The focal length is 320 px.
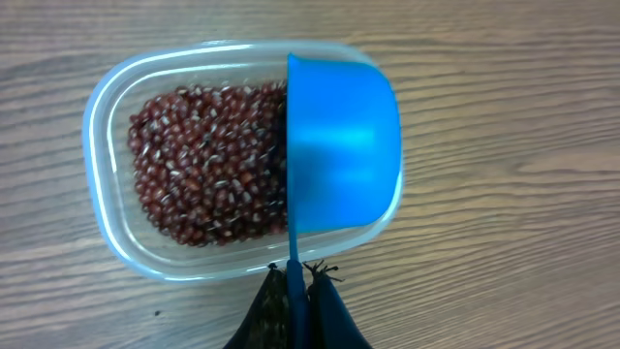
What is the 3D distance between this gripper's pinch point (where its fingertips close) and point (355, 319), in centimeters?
18.7

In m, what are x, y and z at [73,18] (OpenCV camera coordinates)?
(-0.151, -0.099, 0.200)

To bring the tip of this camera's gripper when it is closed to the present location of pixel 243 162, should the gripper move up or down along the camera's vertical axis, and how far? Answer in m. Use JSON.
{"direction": "up", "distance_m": 0.041}

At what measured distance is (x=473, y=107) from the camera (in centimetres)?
28.2

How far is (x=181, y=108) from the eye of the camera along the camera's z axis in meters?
0.175

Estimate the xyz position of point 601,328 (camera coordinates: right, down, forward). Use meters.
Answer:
(0.309, 0.163, 0.329)

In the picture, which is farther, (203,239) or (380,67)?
(380,67)

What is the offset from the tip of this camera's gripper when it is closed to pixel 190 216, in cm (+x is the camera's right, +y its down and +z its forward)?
(-6.4, -1.1, 7.7)

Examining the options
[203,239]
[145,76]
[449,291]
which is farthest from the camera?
[449,291]

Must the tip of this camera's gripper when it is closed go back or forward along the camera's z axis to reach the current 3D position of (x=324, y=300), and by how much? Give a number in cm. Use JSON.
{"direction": "back", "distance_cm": 2.4}

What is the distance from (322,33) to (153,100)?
139mm

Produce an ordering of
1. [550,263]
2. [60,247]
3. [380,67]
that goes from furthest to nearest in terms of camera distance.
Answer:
[550,263] → [380,67] → [60,247]

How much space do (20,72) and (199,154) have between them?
13.1 centimetres

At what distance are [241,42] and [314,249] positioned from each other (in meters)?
0.158

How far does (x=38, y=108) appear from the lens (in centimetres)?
19.6

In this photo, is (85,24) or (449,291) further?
(449,291)

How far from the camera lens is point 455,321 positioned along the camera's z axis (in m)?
0.282

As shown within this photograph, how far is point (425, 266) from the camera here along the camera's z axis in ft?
0.895

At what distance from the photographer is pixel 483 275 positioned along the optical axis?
28.9cm

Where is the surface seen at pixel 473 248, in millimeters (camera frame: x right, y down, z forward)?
(152, 69, 285)

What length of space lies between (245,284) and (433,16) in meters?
0.270

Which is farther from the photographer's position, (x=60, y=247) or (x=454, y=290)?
(x=454, y=290)

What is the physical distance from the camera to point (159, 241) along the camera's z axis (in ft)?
0.544

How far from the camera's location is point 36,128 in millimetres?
196

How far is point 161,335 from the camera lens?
218mm

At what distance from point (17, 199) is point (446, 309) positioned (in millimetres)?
334

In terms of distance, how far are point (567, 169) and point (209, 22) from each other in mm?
359
